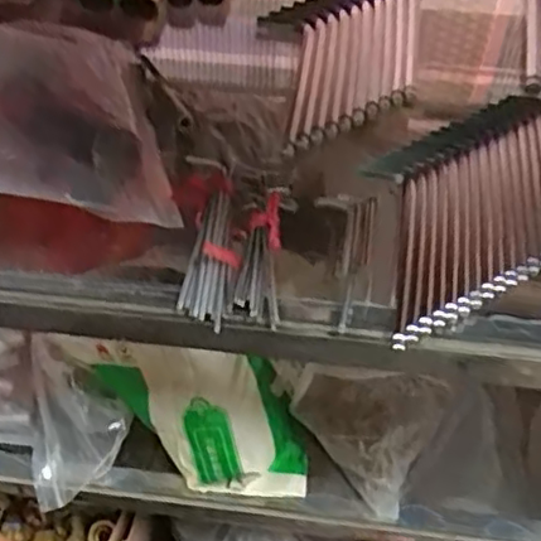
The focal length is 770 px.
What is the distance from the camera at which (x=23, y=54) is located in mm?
431

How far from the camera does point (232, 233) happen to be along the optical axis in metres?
0.430

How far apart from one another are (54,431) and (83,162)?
0.233 meters

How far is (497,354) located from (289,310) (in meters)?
0.108

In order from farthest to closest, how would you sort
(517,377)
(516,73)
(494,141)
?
(516,73) → (494,141) → (517,377)

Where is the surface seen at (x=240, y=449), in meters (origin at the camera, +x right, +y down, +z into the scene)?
(-0.022, 0.126, 0.529)

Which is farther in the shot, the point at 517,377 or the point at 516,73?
the point at 516,73

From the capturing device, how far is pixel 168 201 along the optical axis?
0.443 meters

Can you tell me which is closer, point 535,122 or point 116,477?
point 535,122

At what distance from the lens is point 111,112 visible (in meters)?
0.438

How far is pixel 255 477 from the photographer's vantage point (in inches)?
21.28

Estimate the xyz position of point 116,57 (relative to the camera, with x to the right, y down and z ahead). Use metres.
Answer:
(-0.100, -0.136, 0.507)

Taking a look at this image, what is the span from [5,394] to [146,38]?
0.290 meters

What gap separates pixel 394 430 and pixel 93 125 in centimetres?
29.1

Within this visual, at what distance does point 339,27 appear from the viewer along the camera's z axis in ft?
1.946

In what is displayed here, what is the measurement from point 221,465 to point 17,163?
25.4 cm

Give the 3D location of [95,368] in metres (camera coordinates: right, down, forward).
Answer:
(-0.133, 0.075, 0.568)

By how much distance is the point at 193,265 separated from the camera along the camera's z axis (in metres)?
0.411

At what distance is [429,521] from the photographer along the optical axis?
21.76 inches

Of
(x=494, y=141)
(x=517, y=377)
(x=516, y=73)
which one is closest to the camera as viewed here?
(x=517, y=377)

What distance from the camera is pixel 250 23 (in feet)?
1.939

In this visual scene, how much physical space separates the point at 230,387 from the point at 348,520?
5.26 inches
